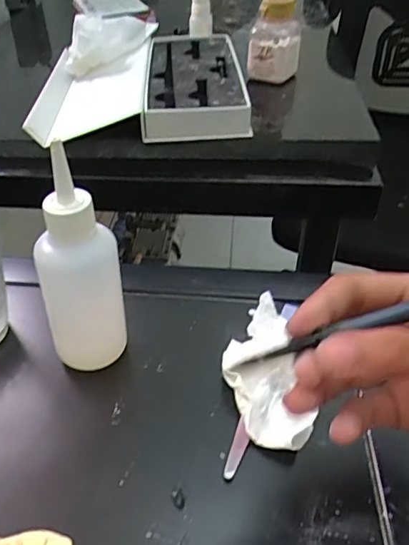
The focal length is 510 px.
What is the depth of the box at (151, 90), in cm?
49.4
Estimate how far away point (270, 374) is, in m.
0.29
